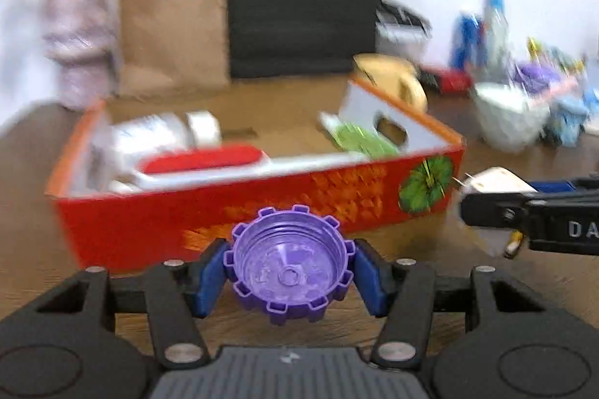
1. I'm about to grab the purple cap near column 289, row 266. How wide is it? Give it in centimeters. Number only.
4.9
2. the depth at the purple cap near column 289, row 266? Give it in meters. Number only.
0.142
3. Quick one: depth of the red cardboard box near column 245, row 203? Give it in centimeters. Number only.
24.2
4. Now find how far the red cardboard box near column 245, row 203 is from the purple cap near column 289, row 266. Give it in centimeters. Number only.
10.5
